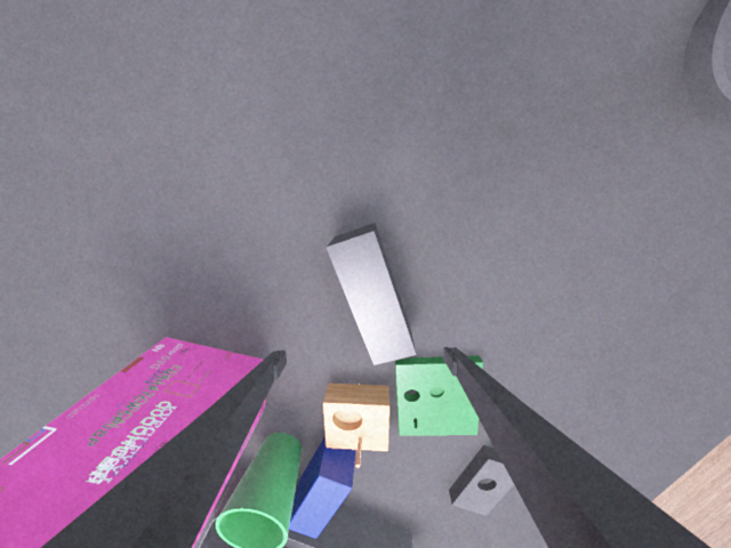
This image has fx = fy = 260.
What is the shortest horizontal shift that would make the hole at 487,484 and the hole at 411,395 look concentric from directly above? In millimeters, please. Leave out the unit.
154
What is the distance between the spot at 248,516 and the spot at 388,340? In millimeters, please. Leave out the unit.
257
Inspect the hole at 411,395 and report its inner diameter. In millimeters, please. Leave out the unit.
17
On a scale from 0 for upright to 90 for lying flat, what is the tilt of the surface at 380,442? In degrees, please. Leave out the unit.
90
